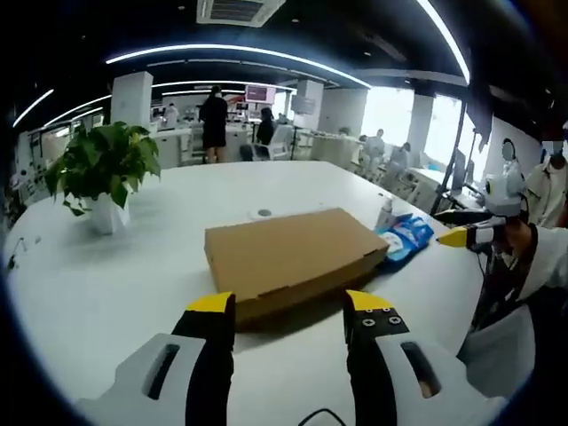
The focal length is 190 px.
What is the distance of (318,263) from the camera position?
0.846 feet

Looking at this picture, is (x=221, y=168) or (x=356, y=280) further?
(x=221, y=168)

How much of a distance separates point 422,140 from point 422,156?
968 millimetres

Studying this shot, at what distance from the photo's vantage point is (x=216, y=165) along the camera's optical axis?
0.931 meters

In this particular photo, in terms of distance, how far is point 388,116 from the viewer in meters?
4.318

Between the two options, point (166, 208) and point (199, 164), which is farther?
point (199, 164)

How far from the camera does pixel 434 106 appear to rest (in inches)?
123.37

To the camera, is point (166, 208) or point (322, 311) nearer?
point (322, 311)

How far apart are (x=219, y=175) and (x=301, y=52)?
4.407 metres

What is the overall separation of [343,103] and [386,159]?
9.465 ft

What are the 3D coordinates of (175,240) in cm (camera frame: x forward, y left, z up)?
(38.1, 27.5, -6.9)

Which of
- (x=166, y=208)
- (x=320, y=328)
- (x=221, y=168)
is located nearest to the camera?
(x=320, y=328)

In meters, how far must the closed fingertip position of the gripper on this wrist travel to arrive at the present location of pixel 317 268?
0.133

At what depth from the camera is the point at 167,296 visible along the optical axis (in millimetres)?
250

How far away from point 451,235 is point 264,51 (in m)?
4.604

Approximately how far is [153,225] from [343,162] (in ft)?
14.256

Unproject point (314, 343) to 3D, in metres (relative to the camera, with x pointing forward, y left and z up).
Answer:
(0.226, -0.035, -0.194)

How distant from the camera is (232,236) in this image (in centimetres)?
28.6

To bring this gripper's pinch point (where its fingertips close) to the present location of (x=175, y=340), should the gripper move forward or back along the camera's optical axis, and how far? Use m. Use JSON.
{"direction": "back", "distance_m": 0.071}

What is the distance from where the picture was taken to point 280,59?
3.688 m

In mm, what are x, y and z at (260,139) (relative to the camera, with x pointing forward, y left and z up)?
(2751, 474, 1125)

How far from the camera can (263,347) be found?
212 mm

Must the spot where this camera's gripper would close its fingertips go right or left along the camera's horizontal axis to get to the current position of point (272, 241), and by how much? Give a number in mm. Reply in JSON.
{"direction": "left", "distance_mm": 25}

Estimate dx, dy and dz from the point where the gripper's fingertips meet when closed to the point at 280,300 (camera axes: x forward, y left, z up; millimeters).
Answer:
(96, 10, -63)

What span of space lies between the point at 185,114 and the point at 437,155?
7.282 meters

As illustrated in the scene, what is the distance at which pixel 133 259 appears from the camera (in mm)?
295

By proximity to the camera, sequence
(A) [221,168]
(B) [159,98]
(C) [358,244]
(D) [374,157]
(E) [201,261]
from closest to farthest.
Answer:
(C) [358,244], (E) [201,261], (A) [221,168], (D) [374,157], (B) [159,98]
